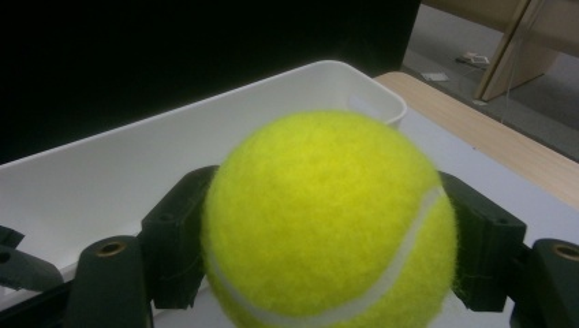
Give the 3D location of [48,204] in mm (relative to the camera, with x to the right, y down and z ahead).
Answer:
(-165, 28, 202)

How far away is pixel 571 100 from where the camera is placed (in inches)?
60.83

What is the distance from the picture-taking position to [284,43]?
1.223 m

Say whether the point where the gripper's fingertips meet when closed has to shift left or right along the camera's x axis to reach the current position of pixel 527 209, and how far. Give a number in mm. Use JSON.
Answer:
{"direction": "right", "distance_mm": 207}

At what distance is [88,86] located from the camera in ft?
2.972

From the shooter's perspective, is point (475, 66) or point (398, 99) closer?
point (398, 99)

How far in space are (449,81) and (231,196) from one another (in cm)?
195.0

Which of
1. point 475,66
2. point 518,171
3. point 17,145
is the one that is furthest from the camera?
point 475,66

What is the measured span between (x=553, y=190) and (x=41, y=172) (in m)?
0.450

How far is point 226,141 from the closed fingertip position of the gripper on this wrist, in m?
0.156

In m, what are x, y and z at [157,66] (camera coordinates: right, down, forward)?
(-0.435, -0.323, 0.979)

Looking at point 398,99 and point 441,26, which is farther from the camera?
point 441,26

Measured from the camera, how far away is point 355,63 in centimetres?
147.6

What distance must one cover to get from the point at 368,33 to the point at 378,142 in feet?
4.709

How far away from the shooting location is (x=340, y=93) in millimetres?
276

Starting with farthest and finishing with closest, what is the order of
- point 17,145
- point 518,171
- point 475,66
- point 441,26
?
point 441,26
point 475,66
point 17,145
point 518,171

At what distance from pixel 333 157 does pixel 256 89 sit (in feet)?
0.650

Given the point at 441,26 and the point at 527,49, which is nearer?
the point at 527,49

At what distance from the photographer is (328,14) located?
1.237m

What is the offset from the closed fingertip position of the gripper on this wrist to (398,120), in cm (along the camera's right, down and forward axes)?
(6.8, -3.7, 9.8)

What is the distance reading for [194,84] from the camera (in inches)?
43.15

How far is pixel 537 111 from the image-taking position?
148.8 cm

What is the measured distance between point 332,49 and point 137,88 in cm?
85.6

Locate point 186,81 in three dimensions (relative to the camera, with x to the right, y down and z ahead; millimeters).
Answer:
(-371, -298, 1072)

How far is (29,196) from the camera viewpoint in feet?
0.634

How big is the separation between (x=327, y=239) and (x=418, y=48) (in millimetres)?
2283

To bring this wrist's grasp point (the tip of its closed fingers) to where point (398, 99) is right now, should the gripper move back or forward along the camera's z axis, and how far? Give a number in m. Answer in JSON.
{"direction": "forward", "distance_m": 0.110}
